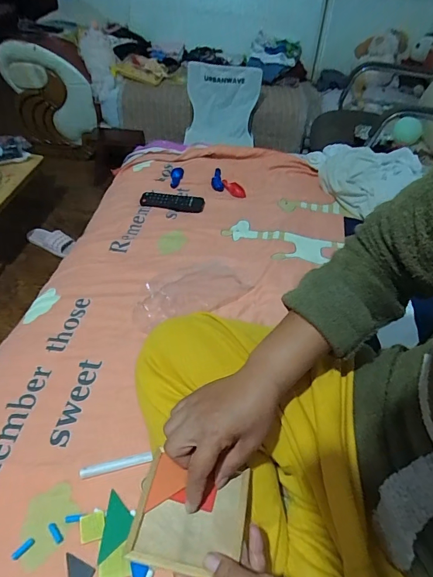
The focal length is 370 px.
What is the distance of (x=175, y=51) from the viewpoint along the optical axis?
2.014 metres

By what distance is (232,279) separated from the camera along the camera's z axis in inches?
32.04

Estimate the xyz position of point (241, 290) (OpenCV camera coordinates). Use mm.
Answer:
(54, 4, 791)

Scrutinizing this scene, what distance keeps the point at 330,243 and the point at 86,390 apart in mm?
643

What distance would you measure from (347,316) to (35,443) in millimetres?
485

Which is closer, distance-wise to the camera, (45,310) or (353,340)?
(353,340)

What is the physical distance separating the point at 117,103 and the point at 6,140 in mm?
662

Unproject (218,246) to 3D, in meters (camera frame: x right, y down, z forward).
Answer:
(0.005, -0.104, 0.907)

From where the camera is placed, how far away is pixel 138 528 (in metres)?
0.358

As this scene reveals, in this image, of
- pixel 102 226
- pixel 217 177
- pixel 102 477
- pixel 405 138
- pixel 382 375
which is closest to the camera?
pixel 382 375

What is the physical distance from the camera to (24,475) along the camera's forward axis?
52.7 cm

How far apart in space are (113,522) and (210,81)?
171.6cm

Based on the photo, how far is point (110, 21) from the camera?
6.238ft

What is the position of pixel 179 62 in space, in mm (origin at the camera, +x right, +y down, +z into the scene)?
(-201, -1226, 2014)

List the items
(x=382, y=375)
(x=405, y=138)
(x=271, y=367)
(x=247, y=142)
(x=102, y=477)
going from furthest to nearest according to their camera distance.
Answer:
(x=247, y=142), (x=405, y=138), (x=102, y=477), (x=382, y=375), (x=271, y=367)

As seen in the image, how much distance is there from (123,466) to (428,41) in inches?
98.87

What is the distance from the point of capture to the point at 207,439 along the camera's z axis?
0.361m

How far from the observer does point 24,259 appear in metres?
1.502

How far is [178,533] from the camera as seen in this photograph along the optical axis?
36.2 cm

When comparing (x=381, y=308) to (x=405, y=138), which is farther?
(x=405, y=138)

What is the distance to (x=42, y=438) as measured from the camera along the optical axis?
22.22 inches

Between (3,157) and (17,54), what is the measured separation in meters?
0.681

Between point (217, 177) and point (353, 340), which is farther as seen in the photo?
point (217, 177)
